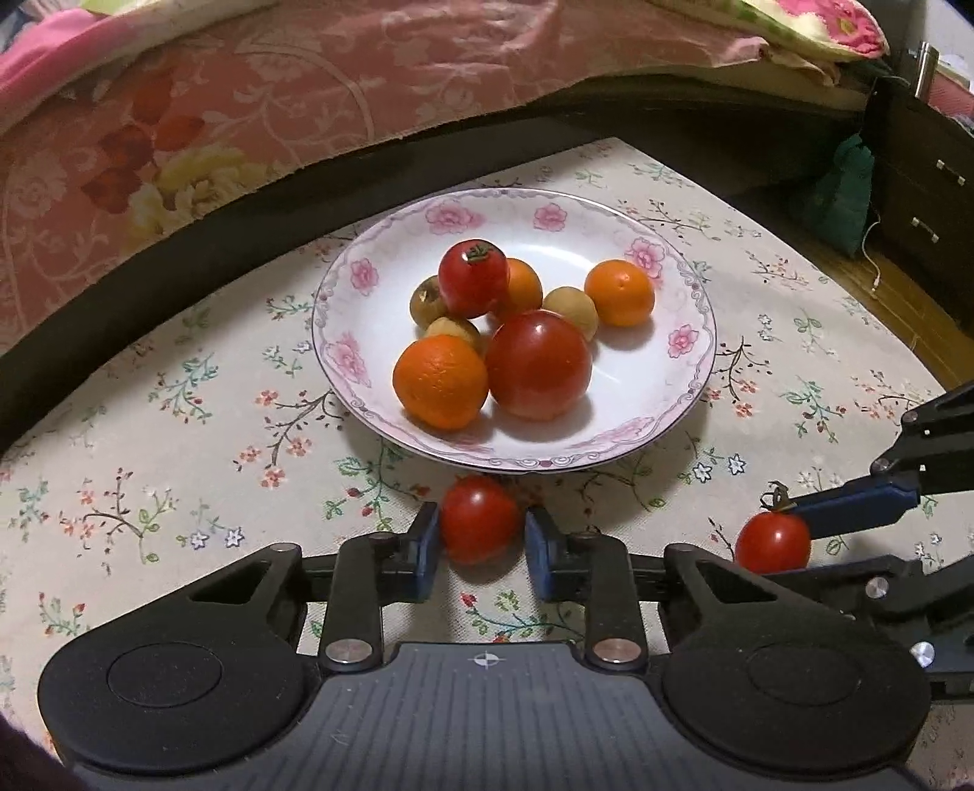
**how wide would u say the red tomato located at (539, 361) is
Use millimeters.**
39 millimeters.

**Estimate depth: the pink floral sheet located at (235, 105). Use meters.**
0.179 meters.

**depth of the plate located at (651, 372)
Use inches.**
7.5 inches.

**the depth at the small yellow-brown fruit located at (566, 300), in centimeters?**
19.0 centimeters.

